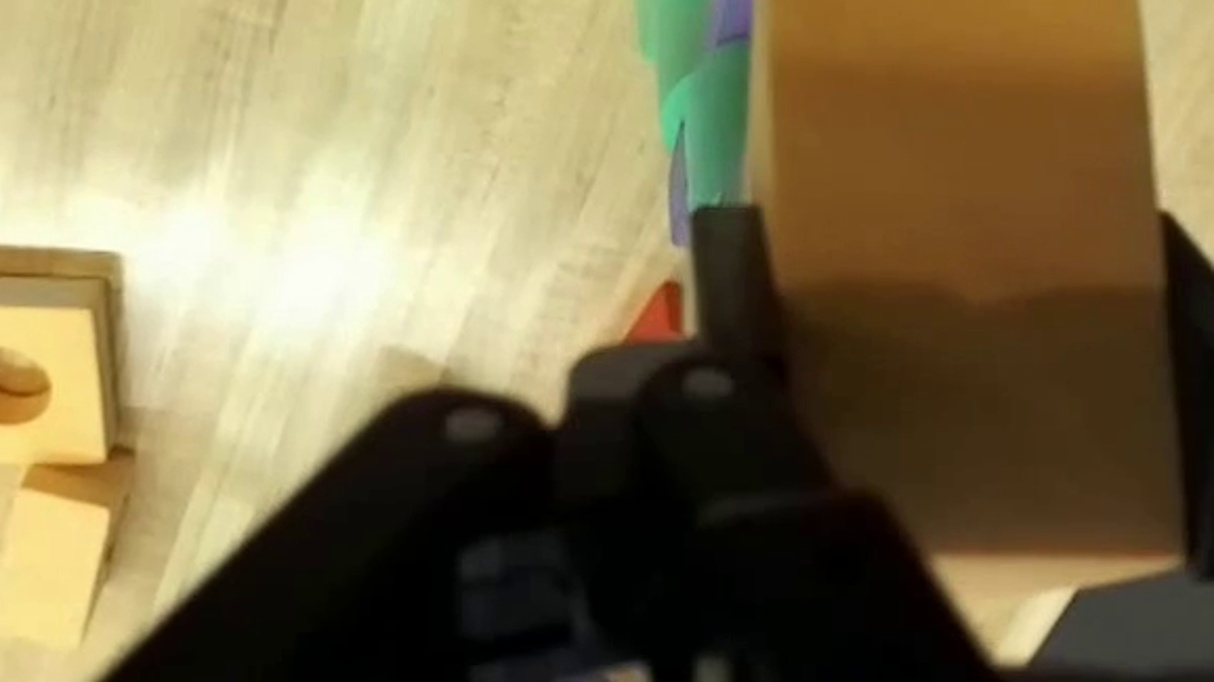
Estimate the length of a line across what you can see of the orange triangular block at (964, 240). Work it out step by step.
True size ≈ 4.0 cm
Edges: (769, 262), (1159, 220)
Apparent size = √((1159 − 769)² + (262 − 220)²) = 392 px
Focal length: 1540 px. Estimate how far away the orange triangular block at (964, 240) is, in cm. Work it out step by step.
Distance from the camera = focal length × true size ÷ apparent size = 1540 × 4.0 ÷ 392 = 15.7 cm
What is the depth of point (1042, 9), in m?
0.163
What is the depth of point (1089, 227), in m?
0.154
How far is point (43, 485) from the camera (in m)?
0.621
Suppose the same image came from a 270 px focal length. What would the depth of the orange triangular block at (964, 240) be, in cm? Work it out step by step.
Distance from the camera = focal length × true size ÷ apparent size = 270 × 4.0 ÷ 392 = 2.8 cm
